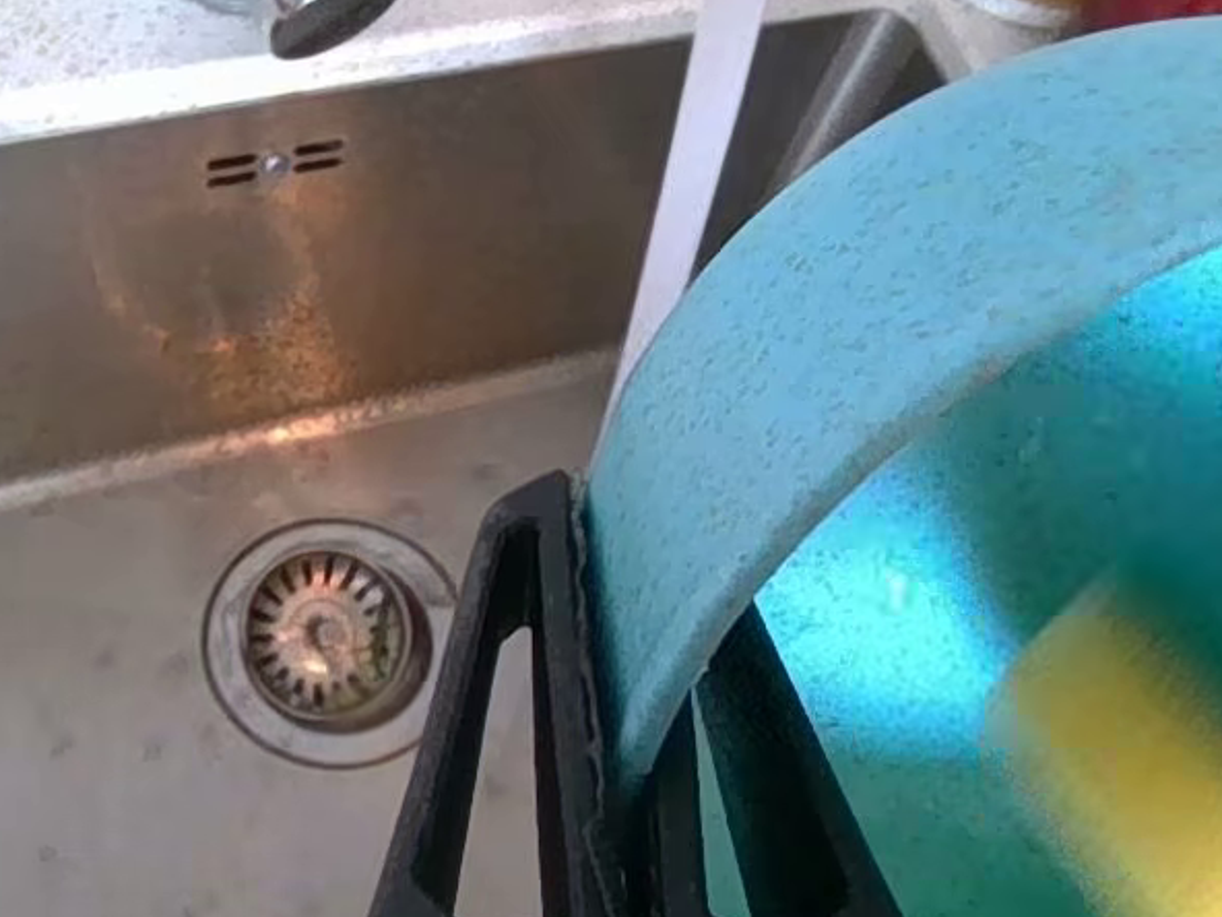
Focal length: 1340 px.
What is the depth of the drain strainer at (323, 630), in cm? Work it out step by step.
Real size ≈ 11.1 cm
Opposite edges: (290, 757), (353, 520)
Apparent size = √((353 − 290)² + (757 − 520)²) = 245 px
Distance from the camera = focal length × real size / apparent size = 1340 × 11.1 / 245 = 60.7 cm
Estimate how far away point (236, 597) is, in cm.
58.2
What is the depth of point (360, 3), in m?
0.38
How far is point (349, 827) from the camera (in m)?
0.56
